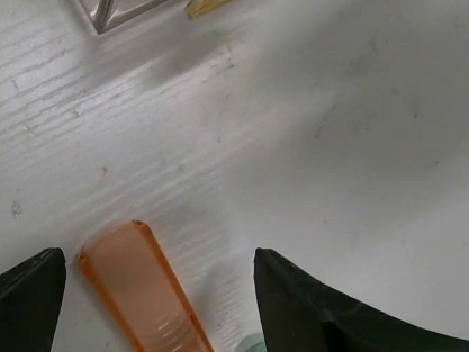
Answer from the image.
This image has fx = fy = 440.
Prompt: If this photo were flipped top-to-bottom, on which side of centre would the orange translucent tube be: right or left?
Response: left

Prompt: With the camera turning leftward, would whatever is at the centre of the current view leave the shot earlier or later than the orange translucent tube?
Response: earlier

